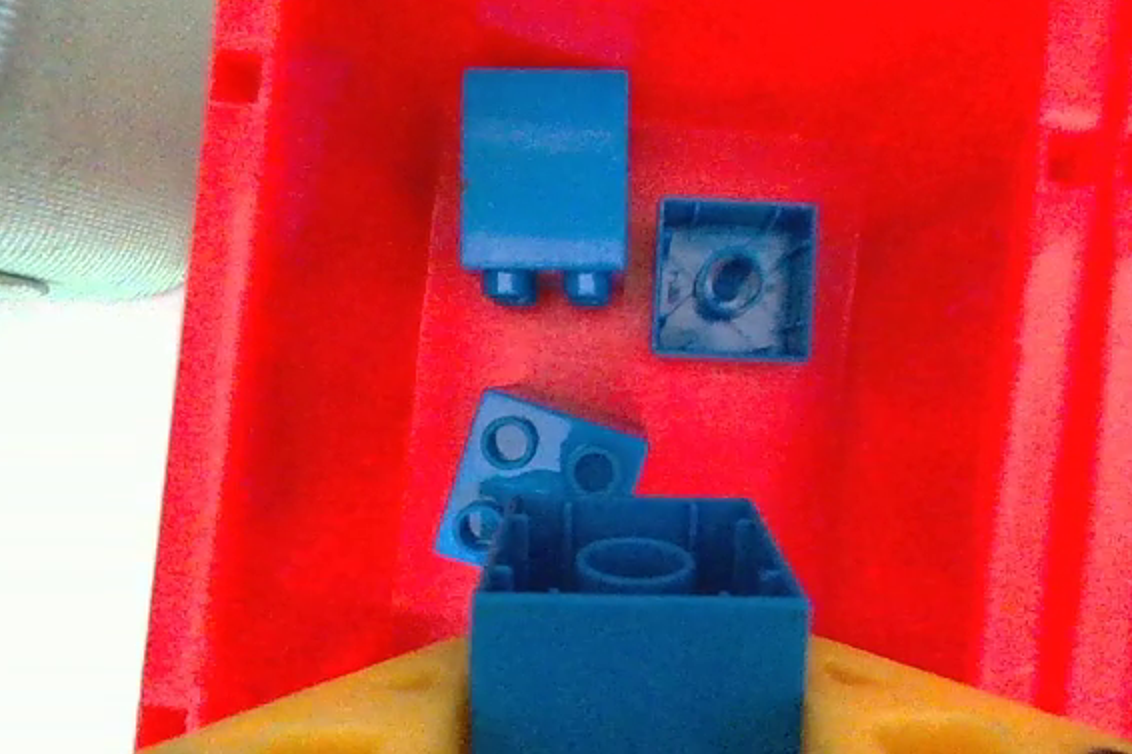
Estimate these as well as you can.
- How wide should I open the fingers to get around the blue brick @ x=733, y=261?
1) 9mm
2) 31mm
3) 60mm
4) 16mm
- 2
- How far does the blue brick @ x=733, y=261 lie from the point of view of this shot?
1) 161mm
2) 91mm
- 1
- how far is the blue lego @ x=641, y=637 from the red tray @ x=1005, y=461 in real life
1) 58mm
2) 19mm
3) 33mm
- 1
